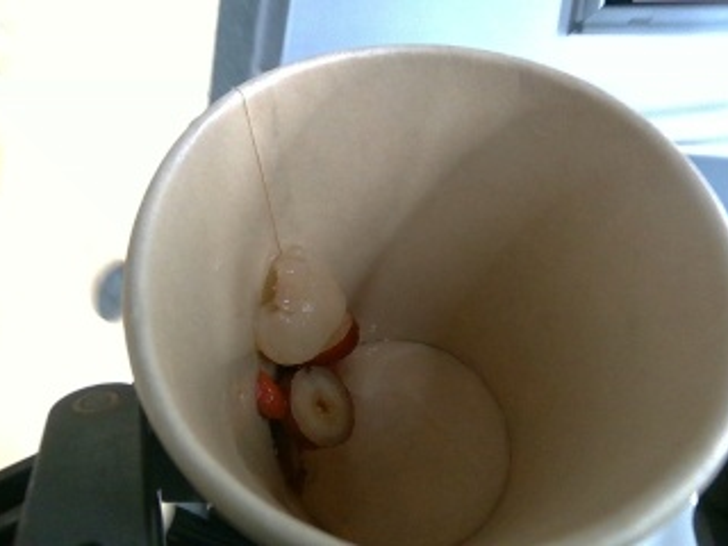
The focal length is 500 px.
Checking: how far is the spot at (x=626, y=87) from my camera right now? 56.3 inches
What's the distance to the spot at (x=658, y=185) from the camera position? 3.2 inches
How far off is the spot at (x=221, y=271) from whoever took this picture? 3.6 inches
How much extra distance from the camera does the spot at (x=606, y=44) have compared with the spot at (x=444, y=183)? 49.9 inches
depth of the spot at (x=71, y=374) 14.2 inches
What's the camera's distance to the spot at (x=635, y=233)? 3.4 inches
